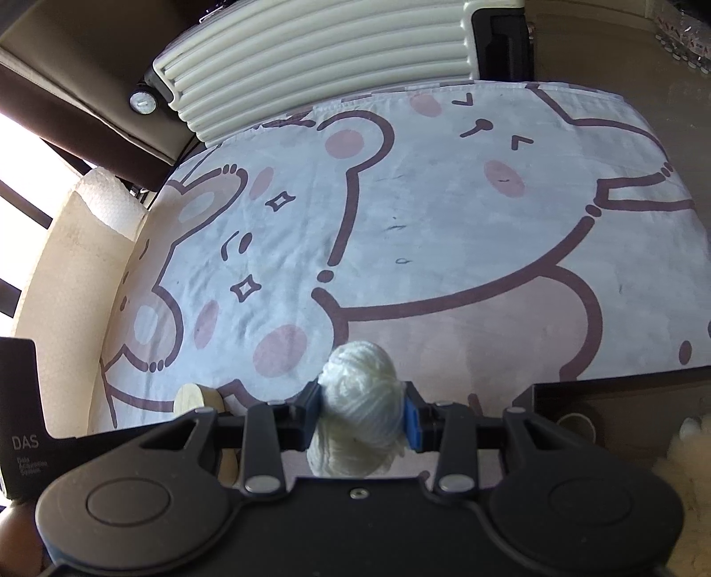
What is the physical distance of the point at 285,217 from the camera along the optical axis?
31.5cm

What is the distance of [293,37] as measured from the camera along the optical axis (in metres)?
0.279

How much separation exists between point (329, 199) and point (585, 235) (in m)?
0.230

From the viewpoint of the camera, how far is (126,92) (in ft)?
1.063

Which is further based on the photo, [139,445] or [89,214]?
[89,214]

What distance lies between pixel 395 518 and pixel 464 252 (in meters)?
0.217

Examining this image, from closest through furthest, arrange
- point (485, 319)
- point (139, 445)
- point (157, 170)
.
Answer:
point (139, 445), point (485, 319), point (157, 170)

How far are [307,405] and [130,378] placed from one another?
0.339 m

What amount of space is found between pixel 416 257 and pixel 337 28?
281 mm

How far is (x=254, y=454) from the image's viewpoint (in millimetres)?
66

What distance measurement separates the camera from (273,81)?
338 mm

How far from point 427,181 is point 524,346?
16.6 centimetres

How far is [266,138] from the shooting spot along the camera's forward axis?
381mm

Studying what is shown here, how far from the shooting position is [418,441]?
9.8 cm

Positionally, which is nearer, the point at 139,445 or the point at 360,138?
the point at 139,445

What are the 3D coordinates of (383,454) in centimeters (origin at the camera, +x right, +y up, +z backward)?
(0.9, -5.9, -12.3)

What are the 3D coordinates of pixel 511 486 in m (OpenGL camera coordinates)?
(0.029, -0.035, -0.052)

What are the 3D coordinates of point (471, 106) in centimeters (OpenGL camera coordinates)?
(11.7, 21.5, -29.3)

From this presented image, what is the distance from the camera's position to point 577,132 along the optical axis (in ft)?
0.802

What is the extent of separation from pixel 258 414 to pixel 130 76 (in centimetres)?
56.5

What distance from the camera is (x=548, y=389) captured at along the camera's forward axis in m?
0.128

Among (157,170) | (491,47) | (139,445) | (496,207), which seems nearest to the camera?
(139,445)

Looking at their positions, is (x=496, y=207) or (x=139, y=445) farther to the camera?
(x=496, y=207)
